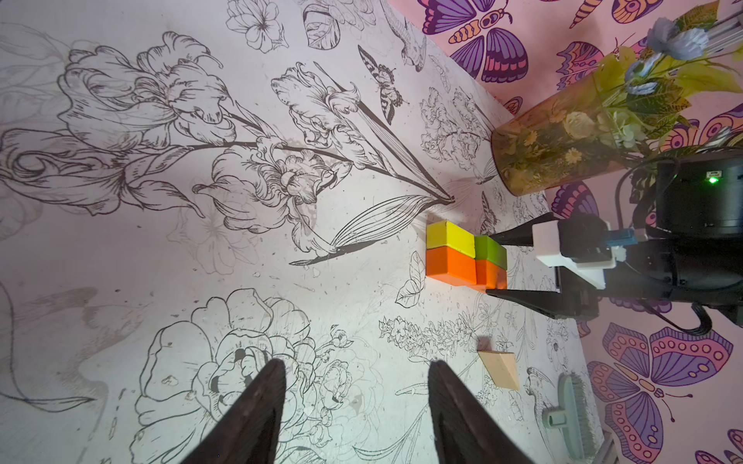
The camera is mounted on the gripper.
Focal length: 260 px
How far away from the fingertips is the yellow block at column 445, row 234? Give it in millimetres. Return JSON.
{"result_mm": 231}
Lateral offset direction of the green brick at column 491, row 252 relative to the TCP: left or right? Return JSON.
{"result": "right"}
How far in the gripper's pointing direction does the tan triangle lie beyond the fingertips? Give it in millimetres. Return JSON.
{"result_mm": 154}
